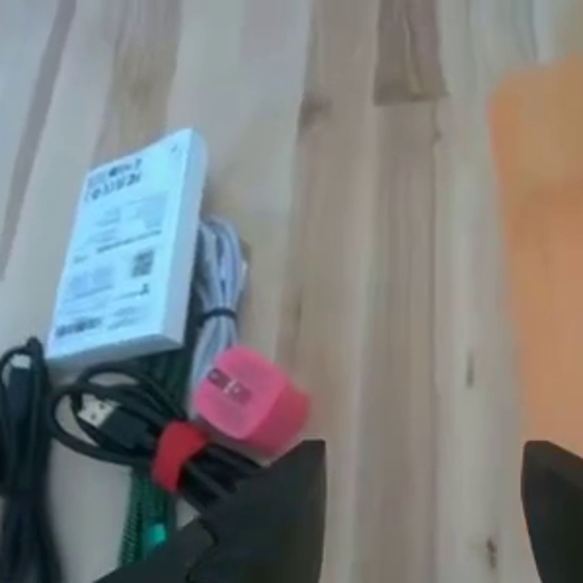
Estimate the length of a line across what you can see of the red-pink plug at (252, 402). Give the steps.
True size ≈ 3.9 cm
Edges: (225, 443), (278, 366)
Apparent size = √((278 − 225)² + (443 − 366)²) = 93 px
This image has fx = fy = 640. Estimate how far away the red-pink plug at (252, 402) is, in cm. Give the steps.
Distance from the camera = focal length × true size ÷ apparent size = 640 × 3.9 ÷ 93 = 26.8 cm
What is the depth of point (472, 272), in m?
0.302
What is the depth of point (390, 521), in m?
0.271
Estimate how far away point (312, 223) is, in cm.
33.3
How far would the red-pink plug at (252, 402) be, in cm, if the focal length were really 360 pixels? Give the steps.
Distance from the camera = focal length × true size ÷ apparent size = 360 × 3.9 ÷ 93 = 15.1 cm
